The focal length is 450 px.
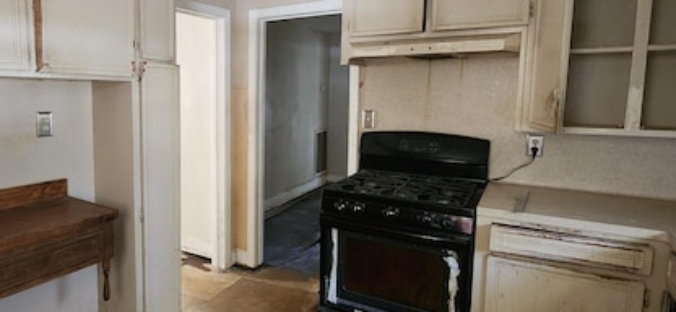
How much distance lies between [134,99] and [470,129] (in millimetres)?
1814

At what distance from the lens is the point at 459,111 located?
2.65 m

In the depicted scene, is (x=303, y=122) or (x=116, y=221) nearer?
(x=116, y=221)

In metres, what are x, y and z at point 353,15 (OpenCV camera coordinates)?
(0.07, -0.78, 2.51)

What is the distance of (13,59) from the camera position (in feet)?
4.85

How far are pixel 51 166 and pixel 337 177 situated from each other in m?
4.81

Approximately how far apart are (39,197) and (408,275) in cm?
177

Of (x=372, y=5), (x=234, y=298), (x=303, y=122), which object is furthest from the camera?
(x=303, y=122)

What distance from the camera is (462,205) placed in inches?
81.8

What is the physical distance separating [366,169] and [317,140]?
3.37 meters

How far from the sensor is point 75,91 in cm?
202

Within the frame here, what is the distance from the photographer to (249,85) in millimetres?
3191

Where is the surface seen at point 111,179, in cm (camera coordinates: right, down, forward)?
(-114, 12, 209)

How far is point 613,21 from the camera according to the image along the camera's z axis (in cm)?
233

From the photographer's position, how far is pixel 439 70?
2.67 metres

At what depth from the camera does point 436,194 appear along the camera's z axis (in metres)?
2.26

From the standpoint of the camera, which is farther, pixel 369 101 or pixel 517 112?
pixel 369 101

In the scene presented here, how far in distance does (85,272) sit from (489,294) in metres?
1.98

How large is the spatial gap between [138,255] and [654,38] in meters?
2.62

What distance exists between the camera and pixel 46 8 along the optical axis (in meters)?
1.57

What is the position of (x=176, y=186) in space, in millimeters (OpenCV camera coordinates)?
(-867, 160, 2273)

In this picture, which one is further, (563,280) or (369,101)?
(369,101)

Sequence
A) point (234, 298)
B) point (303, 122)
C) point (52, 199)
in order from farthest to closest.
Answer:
1. point (303, 122)
2. point (234, 298)
3. point (52, 199)
